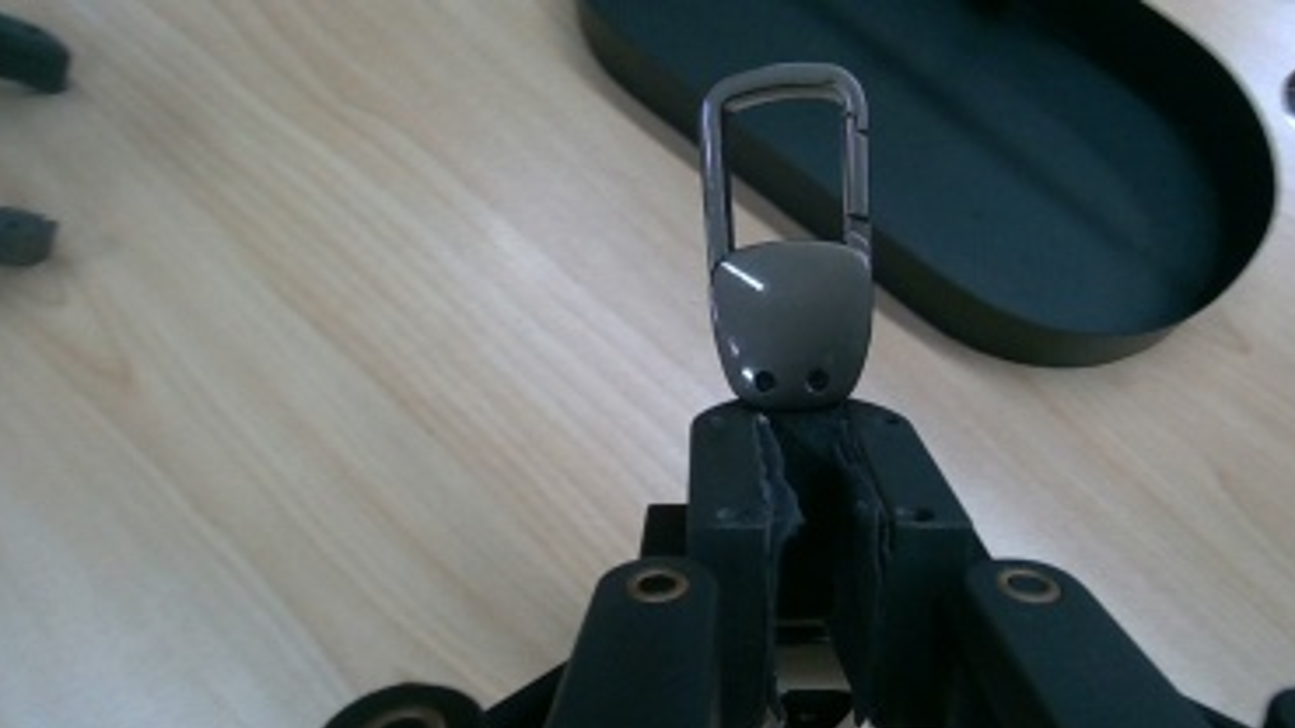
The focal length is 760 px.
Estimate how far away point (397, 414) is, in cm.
25.5
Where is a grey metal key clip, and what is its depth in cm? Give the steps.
Location: (789, 288)
Edges: (781, 64), (794, 407)
Size in the image = sqrt((794 - 781)**2 + (407 - 64)**2) = 343 px
Real size ~ 5.2 cm
Depth = focal length * real size / size in the image = 760 * 5.2 / 343 = 11.5 cm
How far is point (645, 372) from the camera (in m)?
0.265
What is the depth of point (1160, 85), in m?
0.307
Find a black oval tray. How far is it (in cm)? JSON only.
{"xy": [1072, 187], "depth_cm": 29.9}
